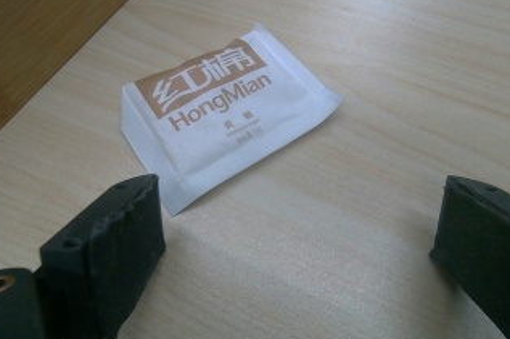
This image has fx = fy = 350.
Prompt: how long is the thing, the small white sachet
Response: approx. 6.9 cm

